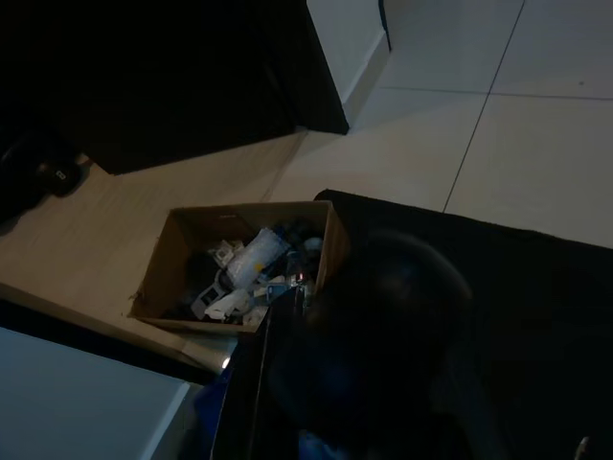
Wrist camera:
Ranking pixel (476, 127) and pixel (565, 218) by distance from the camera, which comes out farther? pixel (476, 127)
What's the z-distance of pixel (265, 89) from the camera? 98.0 cm
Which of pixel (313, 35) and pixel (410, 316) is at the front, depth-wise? pixel (410, 316)
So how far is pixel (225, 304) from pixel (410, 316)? 73.0 cm
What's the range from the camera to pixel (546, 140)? 80.3 cm
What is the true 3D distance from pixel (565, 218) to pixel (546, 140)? 19.3 cm
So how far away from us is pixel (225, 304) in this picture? 77.7 cm
